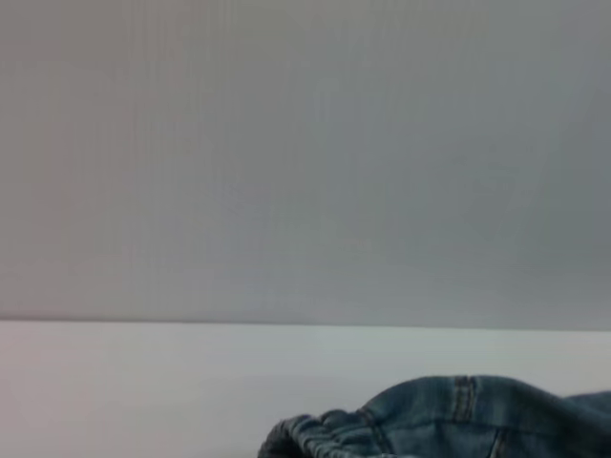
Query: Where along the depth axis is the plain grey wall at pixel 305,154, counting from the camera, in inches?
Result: About 14.8 in.
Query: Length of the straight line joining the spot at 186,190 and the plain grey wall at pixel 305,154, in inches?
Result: About 3.2 in.
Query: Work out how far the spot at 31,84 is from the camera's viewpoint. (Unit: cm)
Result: About 33.6 cm.
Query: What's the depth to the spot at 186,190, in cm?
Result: About 38.3 cm.
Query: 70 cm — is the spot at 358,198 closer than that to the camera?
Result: Yes.
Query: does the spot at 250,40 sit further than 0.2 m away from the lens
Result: Yes.
